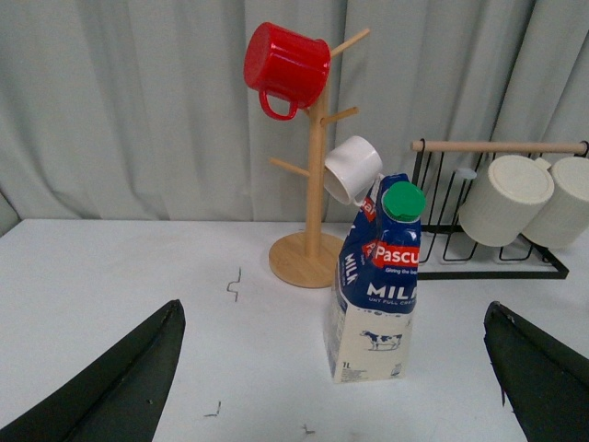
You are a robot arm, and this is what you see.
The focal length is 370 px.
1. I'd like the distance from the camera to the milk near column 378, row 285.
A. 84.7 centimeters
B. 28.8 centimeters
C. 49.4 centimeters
B. 28.8 centimeters
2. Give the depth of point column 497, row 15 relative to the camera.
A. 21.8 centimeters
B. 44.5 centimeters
B. 44.5 centimeters
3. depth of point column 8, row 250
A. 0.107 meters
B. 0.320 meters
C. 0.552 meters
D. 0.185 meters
C. 0.552 meters
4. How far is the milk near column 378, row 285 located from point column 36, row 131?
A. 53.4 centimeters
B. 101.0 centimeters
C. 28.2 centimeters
A. 53.4 centimeters
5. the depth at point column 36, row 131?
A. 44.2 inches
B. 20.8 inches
B. 20.8 inches
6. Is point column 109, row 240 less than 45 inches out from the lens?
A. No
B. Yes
B. Yes
